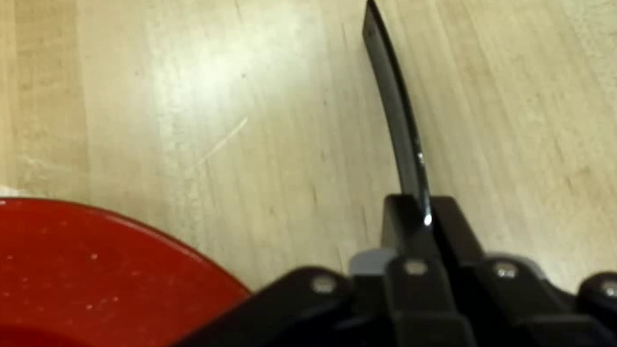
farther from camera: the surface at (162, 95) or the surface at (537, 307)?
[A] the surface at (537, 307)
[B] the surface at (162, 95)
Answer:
[B] the surface at (162, 95)
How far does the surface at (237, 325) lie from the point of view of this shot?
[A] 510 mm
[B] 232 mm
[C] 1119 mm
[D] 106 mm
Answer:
[D] 106 mm
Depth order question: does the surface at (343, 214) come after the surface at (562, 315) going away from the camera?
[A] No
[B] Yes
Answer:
[B] Yes
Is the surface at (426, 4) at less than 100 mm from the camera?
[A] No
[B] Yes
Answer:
[A] No
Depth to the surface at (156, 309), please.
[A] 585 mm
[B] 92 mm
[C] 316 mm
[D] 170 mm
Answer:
[D] 170 mm
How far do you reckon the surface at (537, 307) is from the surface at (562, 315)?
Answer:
7 mm
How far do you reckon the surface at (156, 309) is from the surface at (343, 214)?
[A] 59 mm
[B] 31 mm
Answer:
[A] 59 mm
